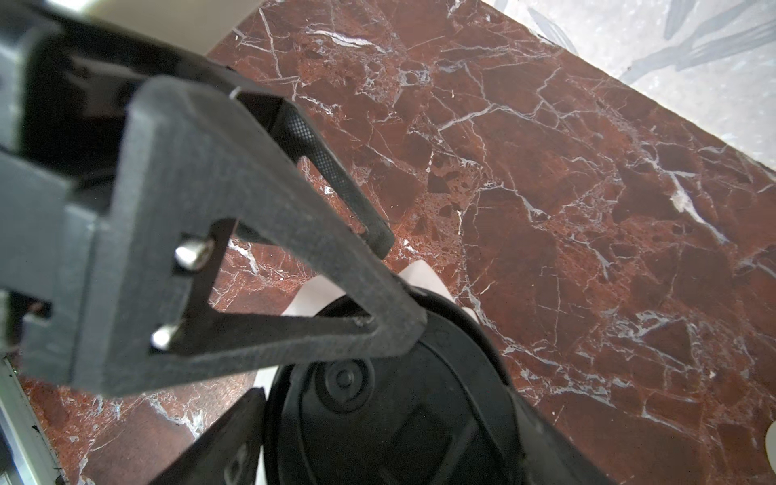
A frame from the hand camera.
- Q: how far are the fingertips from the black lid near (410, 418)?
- 1.3 cm
